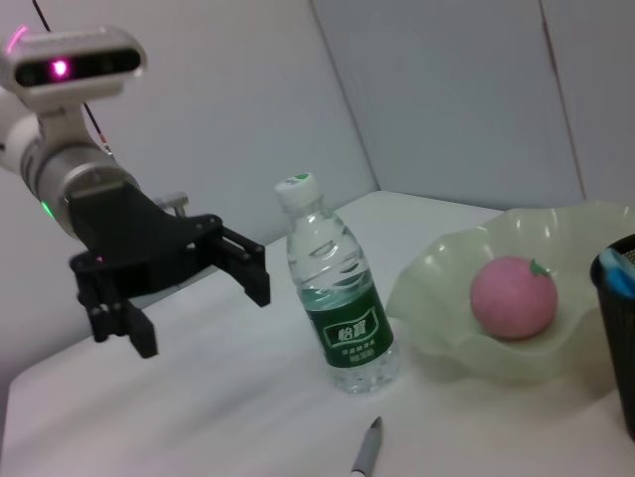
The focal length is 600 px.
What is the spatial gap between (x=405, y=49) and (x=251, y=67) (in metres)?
0.237

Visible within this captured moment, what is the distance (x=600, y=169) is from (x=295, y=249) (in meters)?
0.314

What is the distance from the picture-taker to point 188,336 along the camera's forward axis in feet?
2.310

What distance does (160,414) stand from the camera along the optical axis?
1.835 feet

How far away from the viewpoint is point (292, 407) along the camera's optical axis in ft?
1.618

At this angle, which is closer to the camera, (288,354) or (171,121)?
(288,354)

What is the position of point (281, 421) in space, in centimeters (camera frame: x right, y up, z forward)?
(-3.4, -14.4, 48.1)

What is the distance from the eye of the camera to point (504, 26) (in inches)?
23.17

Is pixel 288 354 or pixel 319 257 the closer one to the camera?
pixel 319 257

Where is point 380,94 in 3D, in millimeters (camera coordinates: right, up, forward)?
(77, 200, 829)

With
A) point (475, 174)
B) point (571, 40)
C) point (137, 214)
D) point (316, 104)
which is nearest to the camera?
point (137, 214)

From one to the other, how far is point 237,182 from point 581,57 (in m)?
0.503

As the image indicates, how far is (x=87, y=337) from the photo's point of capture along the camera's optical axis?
83.7 cm

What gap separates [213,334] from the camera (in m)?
0.685

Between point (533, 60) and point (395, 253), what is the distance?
10.08 inches

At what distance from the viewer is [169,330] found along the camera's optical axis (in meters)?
0.742

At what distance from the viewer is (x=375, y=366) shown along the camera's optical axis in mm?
464

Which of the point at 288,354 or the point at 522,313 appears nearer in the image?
the point at 522,313

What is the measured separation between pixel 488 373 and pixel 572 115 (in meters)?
0.276

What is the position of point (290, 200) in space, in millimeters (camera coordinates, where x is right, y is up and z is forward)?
(-24, 29, 429)

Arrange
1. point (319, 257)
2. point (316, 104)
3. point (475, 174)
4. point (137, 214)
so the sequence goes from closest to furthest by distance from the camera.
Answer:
point (137, 214) → point (319, 257) → point (475, 174) → point (316, 104)

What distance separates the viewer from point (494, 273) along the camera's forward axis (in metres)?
0.460

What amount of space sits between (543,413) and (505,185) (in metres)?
0.357
